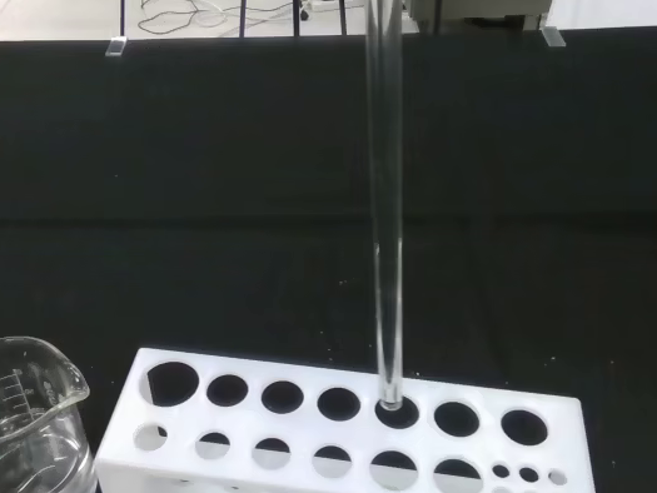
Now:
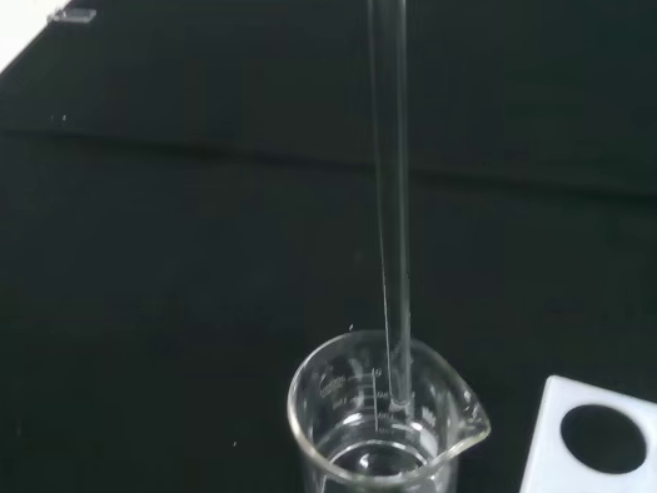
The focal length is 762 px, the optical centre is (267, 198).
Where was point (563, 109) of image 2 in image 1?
[216, 158]
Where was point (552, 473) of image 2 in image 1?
[127, 413]
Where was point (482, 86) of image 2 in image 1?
[156, 146]
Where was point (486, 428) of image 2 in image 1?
[84, 391]
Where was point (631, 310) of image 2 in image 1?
[249, 303]
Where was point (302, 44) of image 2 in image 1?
[4, 122]
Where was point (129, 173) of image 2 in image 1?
out of view
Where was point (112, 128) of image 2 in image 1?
out of view
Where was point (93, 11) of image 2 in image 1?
out of view
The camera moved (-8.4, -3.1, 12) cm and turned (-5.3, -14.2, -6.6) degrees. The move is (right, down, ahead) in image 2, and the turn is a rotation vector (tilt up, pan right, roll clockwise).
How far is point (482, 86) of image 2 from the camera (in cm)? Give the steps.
Match in image 1: (156, 146)
Lens distortion: small
Corrected for the turn = (156, 146) rotated by (5.3, 14.2, 6.6) degrees = (356, 73)
Shift in x = 356 - 482 = -126 px
Pixels from centre = 356 - 267 = 89 px
Depth = (focal length * move right - pixels from centre * move ahead) / shift = (762 * (-8.4) - 89 * 12) / (-126) = (-6400.8 - 1068) / (-126) = -7468.8 / (-126) = 59.3 cm
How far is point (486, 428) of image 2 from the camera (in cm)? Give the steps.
Match in image 1: (84, 391)
Lens distortion: small
Corrected for the turn = (84, 391) rotated by (5.3, 14.2, 6.6) degrees = (262, 302)
Shift in x = 262 - 486 = -224 px
Pixels from centre = 262 - 267 = -5 px
Depth = (focal length * move right - pixels from centre * move ahead) / shift = (762 * (-8.4) - (-5) * 12) / (-224) = (-6400.8 - (-60)) / (-224) = -6340.8 / (-224) = 28.3 cm
